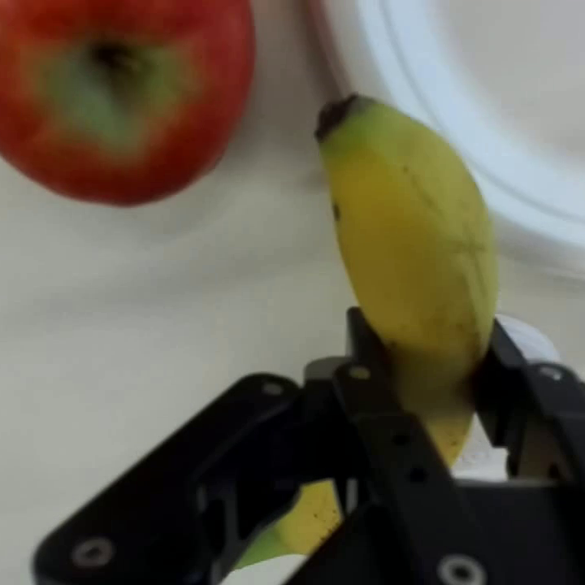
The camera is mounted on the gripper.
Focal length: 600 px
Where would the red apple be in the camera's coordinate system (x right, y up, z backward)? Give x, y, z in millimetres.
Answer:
(-42, 42, -119)
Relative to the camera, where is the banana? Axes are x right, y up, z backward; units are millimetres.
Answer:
(20, 18, -125)
